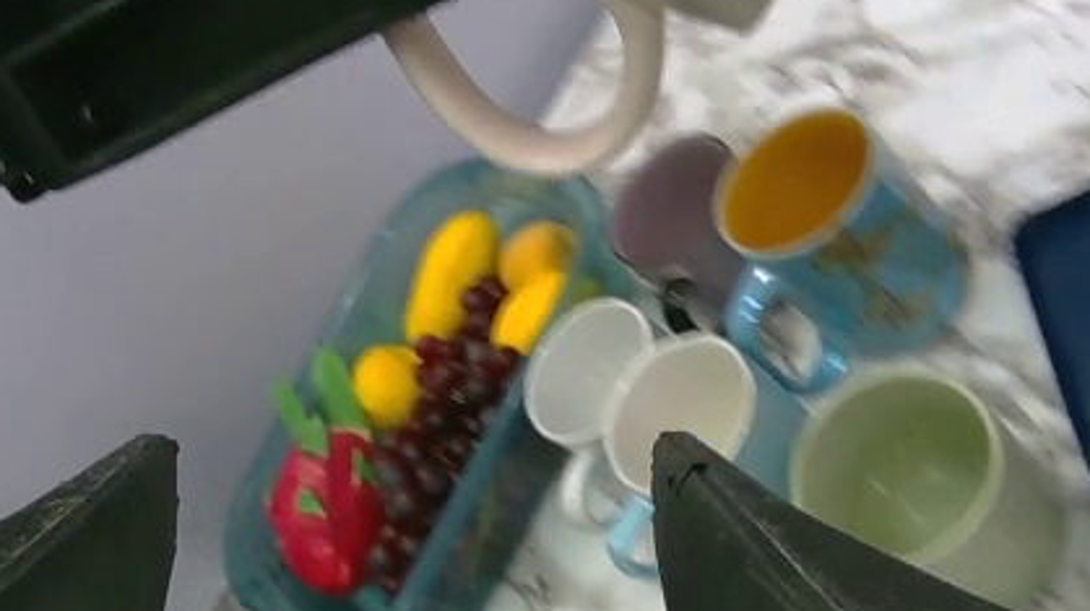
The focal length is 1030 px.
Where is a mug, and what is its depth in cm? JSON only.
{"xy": [906, 464], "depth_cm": 46.9}
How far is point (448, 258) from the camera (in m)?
0.785
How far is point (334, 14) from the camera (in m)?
0.167
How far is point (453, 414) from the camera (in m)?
0.661
